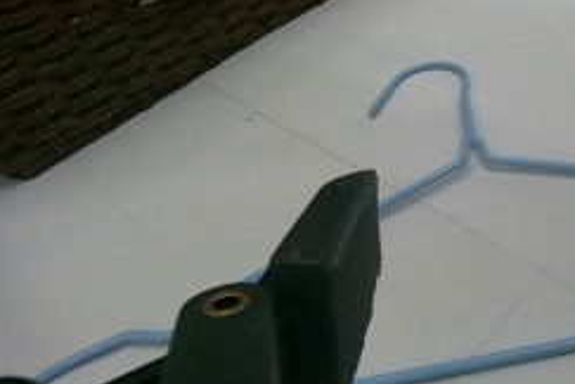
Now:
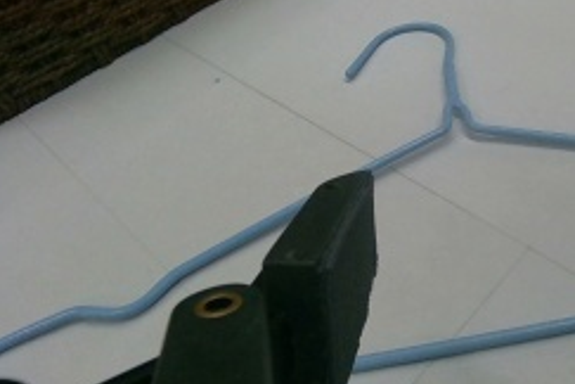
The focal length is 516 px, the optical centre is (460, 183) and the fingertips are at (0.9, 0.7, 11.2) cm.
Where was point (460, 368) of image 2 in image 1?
out of view
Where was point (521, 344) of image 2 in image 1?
[538, 361]
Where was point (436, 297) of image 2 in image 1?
[458, 317]
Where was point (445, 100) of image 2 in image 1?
[462, 134]
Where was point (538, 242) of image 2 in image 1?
[552, 265]
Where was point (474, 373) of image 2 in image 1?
out of view
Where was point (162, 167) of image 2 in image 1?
[201, 201]
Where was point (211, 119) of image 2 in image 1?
[245, 156]
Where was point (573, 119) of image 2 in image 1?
out of view
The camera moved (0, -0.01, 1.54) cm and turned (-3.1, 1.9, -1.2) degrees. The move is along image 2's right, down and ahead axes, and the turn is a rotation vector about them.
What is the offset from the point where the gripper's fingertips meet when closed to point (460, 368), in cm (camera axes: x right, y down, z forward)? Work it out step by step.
Same point in image 1: out of view, so can't triangulate
Depth ≈ 16.7 cm
Right of the camera = (x - centre x) × depth / focal length = (460 - 460) × 16.7 / 516 = 0.0 cm
Down from the camera = (y - centre y) × depth / focal length = (368 - 183) × 16.7 / 516 = 6.0 cm
Offset = (right, down, depth) - fingertips = (0.0, 6.0, 16.7) - (0.9, 0.7, 11.2) = (-0.9, 5.3, 5.5) cm
Between the fingers? no
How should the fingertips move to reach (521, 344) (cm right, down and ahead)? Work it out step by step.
Same point in image 1: (538, 361)
Lens distortion: small
With the camera's turn undone = (538, 361) rotated by (3.1, -1.9, 1.2) degrees = (516, 331)
Parallax in y = 331 - 344 = -13 px
Pixels from centre = 331 - 183 = 148 px
Depth = (focal length × move down - pixels from centre × move ahead) / parallax = (516 × (-0.01) - 148 × 1.54) / (-13) = (-5.16 - 227.92) / (-13) = -233.08 / (-13) = 17.9 cm
Right of the camera = (x - centre x) × depth / focal length = (521 - 460) × 17.9 / 516 = 2.1 cm
Down from the camera = (y - centre y) × depth / focal length = (344 - 183) × 17.9 / 516 = 5.6 cm
Offset = (right, down, depth) - fingertips = (2.1, 5.6, 17.9) - (0.9, 0.7, 11.2) = (1.2, 4.9, 6.7) cm
Between the fingers? no
